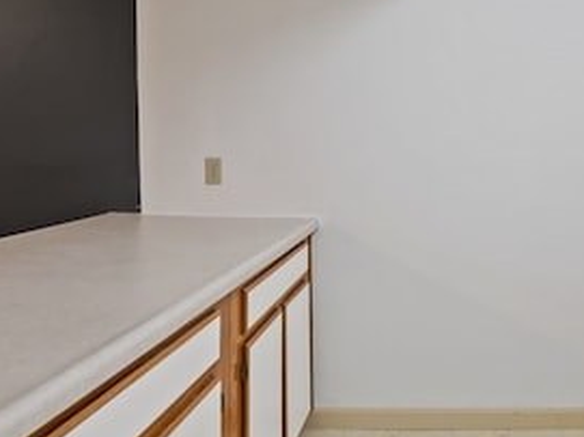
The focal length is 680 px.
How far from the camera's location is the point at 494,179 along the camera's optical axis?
2737 millimetres

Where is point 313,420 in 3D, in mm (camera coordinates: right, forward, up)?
(111, 2990, -839)

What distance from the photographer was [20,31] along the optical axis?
10.6 feet

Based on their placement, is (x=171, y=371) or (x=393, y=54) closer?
(x=171, y=371)

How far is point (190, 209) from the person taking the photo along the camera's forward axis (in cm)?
304

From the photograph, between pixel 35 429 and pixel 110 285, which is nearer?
pixel 35 429

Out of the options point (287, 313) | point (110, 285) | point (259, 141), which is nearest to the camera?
point (110, 285)

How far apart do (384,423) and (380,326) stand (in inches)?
15.7

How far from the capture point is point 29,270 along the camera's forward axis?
180cm

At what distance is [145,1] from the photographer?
2991mm

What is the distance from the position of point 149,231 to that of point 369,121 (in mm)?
952

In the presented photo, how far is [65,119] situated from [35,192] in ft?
1.15

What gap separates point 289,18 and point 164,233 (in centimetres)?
104

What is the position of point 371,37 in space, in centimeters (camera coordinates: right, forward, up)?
(33, 279, 75)

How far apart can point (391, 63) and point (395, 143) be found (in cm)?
33

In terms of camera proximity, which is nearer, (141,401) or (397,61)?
(141,401)

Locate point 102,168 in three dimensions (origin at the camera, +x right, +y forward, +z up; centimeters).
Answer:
(-79, 320, 23)

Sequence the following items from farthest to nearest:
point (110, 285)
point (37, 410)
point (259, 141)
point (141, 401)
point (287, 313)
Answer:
1. point (259, 141)
2. point (287, 313)
3. point (110, 285)
4. point (141, 401)
5. point (37, 410)

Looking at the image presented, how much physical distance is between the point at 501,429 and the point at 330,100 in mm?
1538

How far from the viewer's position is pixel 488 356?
9.24 feet

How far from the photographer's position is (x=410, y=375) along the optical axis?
9.52 feet

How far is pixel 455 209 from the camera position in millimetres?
2783

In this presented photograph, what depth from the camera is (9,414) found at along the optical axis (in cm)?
93
